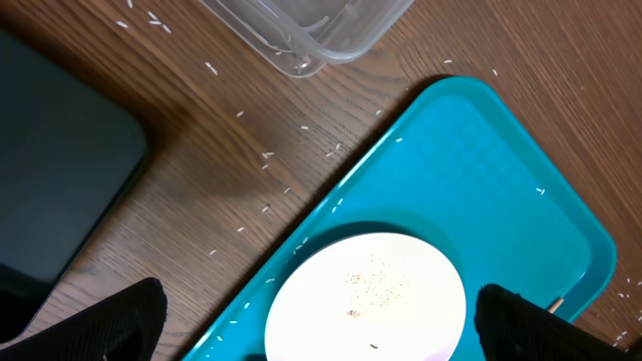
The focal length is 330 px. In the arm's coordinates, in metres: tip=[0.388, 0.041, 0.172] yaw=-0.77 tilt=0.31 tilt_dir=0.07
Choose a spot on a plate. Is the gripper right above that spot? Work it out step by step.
Plate: at (366, 302)
Spot straight below the gripper: (274, 175)
Offset right in the image ≈ 0.078 m
Offset up in the image ≈ -0.118 m
Image right, in the arm's axes = (cos(yaw), sin(yaw)) = (cos(-0.77), sin(-0.77)) = (0.718, -0.696)
Image up, in the arm's axes = (-sin(yaw), cos(yaw)) = (0.696, 0.718)
Move = offset right · image right + offset up · image up = 0.078 · (0.718, -0.696) + (-0.118) · (0.696, 0.718) = (-0.026, -0.139) m
Goal = tip + move = (0.388, 0.041) + (-0.026, -0.139) = (0.362, -0.098) m
Distance to move = √((-0.026)² + (-0.139)²) = 0.141 m
Lined up (within 0.02 m)? 0.141 ≥ 0.02, so no
